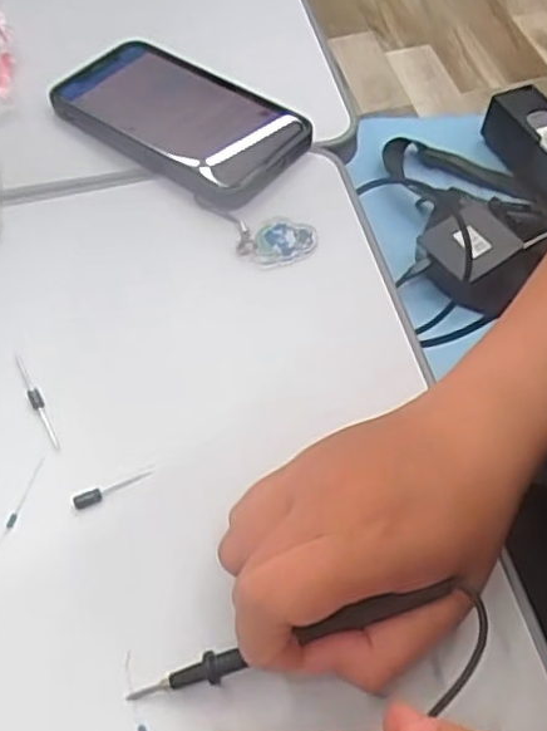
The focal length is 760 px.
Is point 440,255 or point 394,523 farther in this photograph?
point 440,255

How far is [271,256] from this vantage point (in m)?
0.386

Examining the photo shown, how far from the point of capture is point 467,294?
0.685 m

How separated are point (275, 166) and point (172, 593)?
22.7cm

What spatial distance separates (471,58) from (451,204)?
71.3 centimetres

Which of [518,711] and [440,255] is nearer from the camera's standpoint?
[518,711]

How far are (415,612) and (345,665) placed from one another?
3.0cm

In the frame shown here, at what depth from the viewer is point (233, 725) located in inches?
10.77

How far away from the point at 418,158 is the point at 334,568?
0.641m

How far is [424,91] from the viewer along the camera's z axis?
53.89 inches

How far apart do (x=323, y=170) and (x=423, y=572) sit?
0.244m

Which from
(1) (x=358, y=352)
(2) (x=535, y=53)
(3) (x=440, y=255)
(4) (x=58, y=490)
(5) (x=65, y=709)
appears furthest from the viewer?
(2) (x=535, y=53)

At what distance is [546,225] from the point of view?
710 millimetres

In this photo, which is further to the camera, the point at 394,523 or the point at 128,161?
the point at 128,161

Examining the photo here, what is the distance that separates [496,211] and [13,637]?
588 mm

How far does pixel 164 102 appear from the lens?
0.454m

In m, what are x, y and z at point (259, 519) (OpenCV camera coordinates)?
(-0.005, 0.055, 0.277)

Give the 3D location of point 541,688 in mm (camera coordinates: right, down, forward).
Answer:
(96, 115, 274)

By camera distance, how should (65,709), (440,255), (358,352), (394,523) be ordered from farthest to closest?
(440,255)
(358,352)
(65,709)
(394,523)

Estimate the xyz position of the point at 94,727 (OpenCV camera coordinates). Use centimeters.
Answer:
(-6.2, 12.6, 27.5)

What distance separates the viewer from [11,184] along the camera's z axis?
0.419 m

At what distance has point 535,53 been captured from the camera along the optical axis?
4.415ft

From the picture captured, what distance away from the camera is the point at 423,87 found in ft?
4.523
